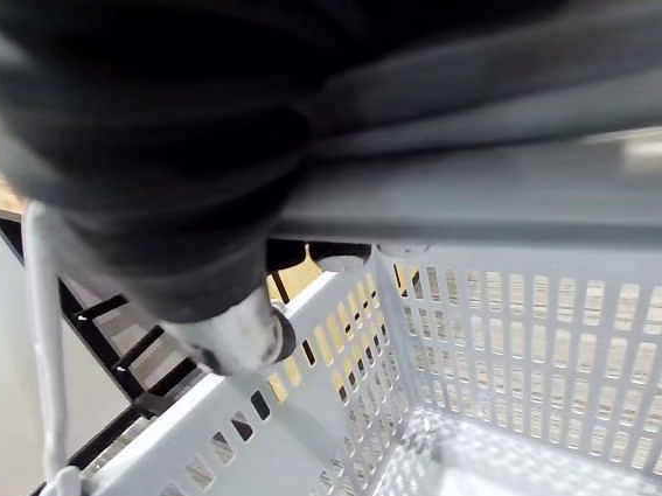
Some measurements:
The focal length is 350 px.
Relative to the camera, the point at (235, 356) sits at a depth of 3 in.
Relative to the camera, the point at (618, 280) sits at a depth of 8 in.
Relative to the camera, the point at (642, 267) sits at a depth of 7 in.
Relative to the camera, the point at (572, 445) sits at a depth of 10 in.
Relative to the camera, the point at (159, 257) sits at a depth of 2 in.
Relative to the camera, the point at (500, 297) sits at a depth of 9 in.
